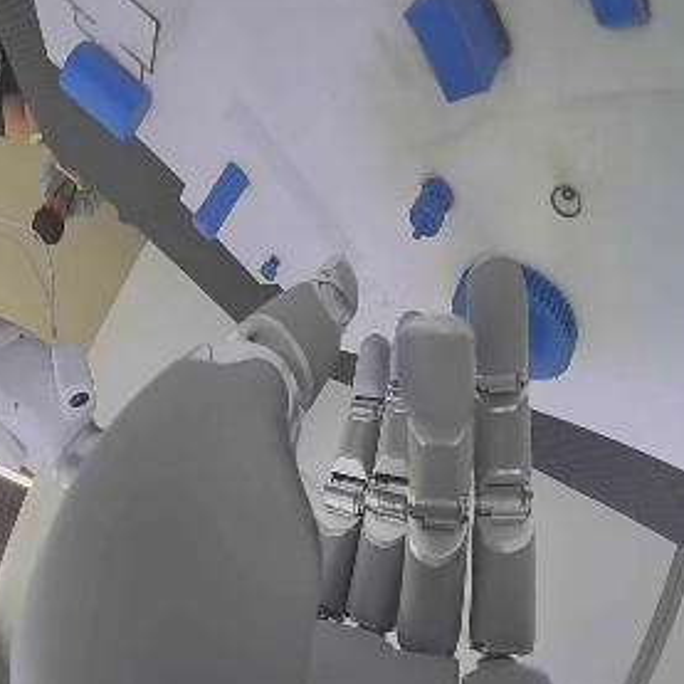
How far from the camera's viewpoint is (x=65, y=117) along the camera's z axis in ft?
0.99

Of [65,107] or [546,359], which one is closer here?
[546,359]

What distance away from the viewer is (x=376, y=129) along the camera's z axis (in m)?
0.13

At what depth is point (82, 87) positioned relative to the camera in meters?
0.15

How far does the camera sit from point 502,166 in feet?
0.35

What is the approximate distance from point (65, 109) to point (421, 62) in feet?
1.36

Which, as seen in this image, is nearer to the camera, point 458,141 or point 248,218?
point 458,141

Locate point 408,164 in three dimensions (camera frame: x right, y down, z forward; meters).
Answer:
(0.028, -0.058, 0.132)

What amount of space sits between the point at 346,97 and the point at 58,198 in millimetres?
2188

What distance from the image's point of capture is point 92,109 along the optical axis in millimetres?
165

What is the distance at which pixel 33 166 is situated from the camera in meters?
1.61

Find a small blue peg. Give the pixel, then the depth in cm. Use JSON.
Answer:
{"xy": [433, 206], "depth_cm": 13.1}

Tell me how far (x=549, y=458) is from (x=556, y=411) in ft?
0.32

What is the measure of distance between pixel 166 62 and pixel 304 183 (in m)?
0.10

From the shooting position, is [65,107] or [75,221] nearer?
[65,107]

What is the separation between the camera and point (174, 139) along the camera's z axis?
21.7 centimetres

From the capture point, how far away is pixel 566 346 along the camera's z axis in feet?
0.42

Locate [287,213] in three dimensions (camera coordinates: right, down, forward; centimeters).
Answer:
(-3.1, -6.3, 20.0)
